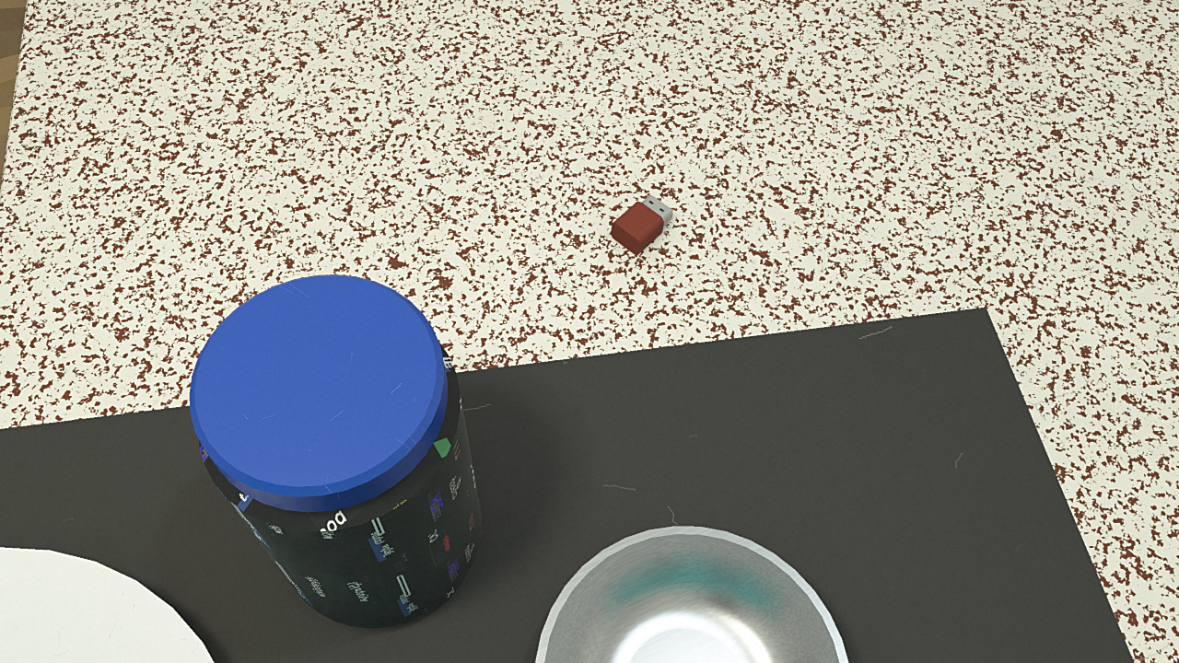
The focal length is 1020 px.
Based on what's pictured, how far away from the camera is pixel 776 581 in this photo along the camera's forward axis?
1.187 ft

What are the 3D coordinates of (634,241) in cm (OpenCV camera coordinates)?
(2.0, -4.0, 45.1)

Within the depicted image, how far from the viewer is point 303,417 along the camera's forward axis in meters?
0.272

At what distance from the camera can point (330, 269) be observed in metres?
0.450

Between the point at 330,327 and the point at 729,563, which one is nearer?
the point at 330,327

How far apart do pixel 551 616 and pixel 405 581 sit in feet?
0.172

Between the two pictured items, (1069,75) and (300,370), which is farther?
(1069,75)

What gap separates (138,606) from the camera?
1.156 feet

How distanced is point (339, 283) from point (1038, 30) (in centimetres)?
42.2

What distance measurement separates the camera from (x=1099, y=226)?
0.475 meters

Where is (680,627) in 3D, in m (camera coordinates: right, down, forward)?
(0.033, 0.107, 0.369)

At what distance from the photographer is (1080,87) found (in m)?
0.520

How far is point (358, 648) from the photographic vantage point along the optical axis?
0.366 metres

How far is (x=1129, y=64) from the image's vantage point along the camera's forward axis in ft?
1.736

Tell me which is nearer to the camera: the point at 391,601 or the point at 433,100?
the point at 391,601

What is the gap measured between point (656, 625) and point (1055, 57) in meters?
0.369

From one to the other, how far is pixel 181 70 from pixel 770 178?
296 mm
